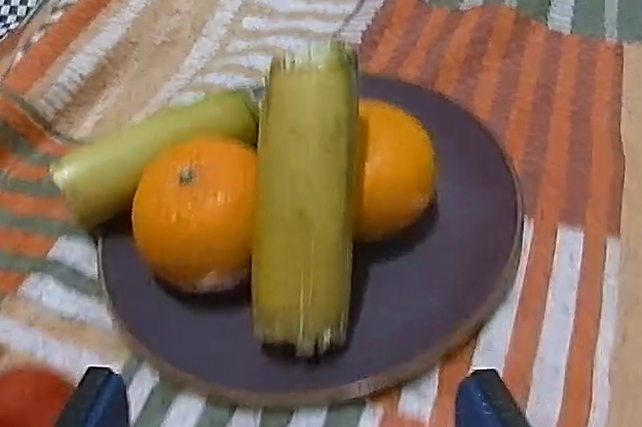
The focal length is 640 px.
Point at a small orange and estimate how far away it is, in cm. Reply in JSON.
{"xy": [194, 198], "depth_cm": 25.1}
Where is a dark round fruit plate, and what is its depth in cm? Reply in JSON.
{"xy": [428, 285], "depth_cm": 25.8}
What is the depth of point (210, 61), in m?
0.41
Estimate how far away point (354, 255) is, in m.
0.28
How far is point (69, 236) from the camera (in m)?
0.31
